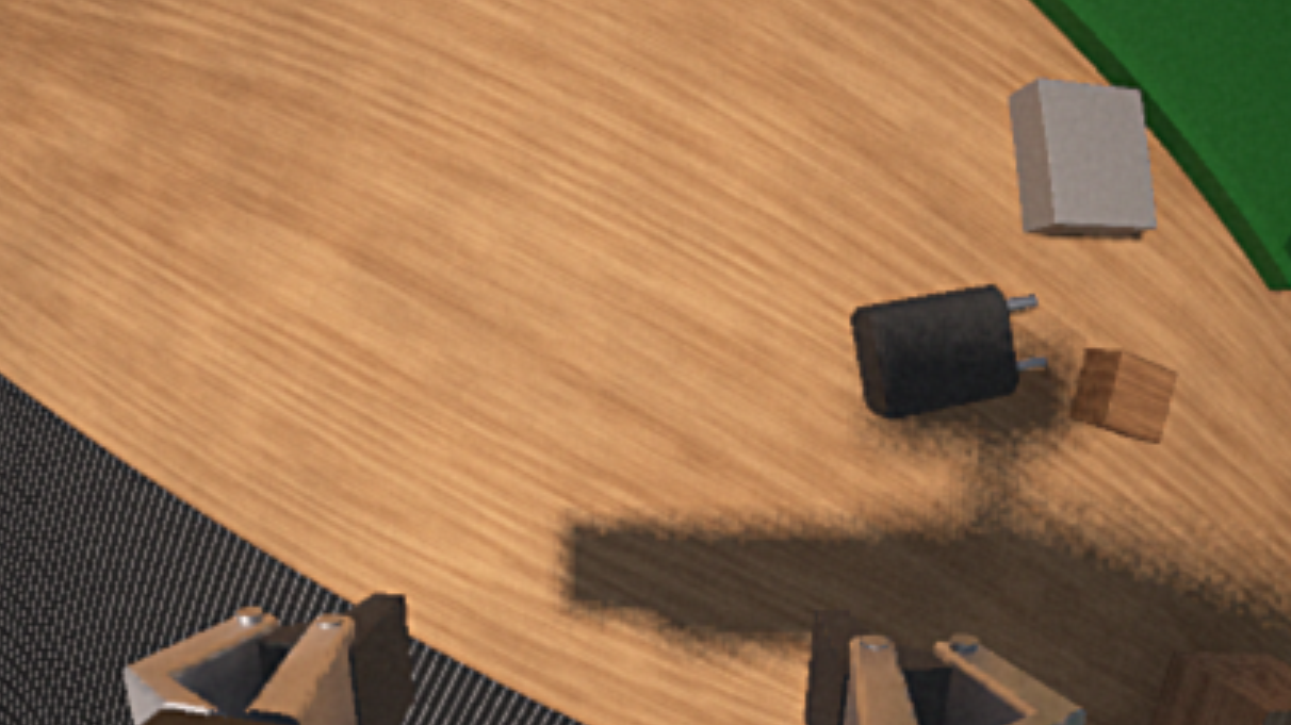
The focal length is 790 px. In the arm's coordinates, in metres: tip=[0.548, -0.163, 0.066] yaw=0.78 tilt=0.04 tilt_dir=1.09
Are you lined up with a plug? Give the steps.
Plug: at (941, 349)
Where the gripper would land: (617, 532)
Error right in the image ≈ 0.089 m
Error up in the image ≈ 0.059 m
Image right, in the arm's axes = (cos(yaw), sin(yaw)) = (cos(0.78), sin(0.78)) = (0.711, 0.703)
Image up, in the arm's axes = (-sin(yaw), cos(yaw)) = (-0.703, 0.711)
Move = error right × image right + error up × image up = 0.089 × (0.711, 0.703) + 0.059 × (-0.703, 0.711) = (0.022, 0.105) m
Goal = tip + move = (0.548, -0.163) + (0.022, 0.105) = (0.570, -0.058) m
Length of the move = √(0.022² + 0.105²) = 0.107 m
Lined up (within 0.02 m)? 0.107 ≥ 0.02, so no
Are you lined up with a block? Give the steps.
Block: at (1123, 394)
Where the gripper would land: (617, 532)
Error right in the image ≈ 0.154 m
Error up in the image ≈ 0.050 m
Image right, in the arm's axes = (cos(yaw), sin(yaw)) = (cos(0.78), sin(0.78)) = (0.711, 0.703)
Image up, in the arm's axes = (-sin(yaw), cos(yaw)) = (-0.703, 0.711)
Move = error right × image right + error up × image up = 0.154 × (0.711, 0.703) + 0.050 × (-0.703, 0.711) = (0.074, 0.144) m
Goal = tip + move = (0.548, -0.163) + (0.074, 0.144) = (0.622, -0.019) m
Length of the move = √(0.074² + 0.144²) = 0.162 m
Lined up (within 0.02 m)? 0.162 ≥ 0.02, so no
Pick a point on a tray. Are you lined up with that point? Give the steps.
Tray: at (1235, 52)
Where the gripper would land: (617, 532)
Error right in the image ≈ 0.230 m
Error up in the image ≈ 0.188 m
Image right, in the arm's axes = (cos(yaw), sin(yaw)) = (cos(0.78), sin(0.78)) = (0.711, 0.703)
Image up, in the arm's axes = (-sin(yaw), cos(yaw)) = (-0.703, 0.711)
Move = error right × image right + error up × image up = 0.230 × (0.711, 0.703) + 0.188 × (-0.703, 0.711) = (0.031, 0.295) m
Goal = tip + move = (0.548, -0.163) + (0.031, 0.295) = (0.579, 0.132) m
Length of the move = √(0.031² + 0.295²) = 0.297 m
Lined up (within 0.02 m)? 0.297 ≥ 0.02, so no
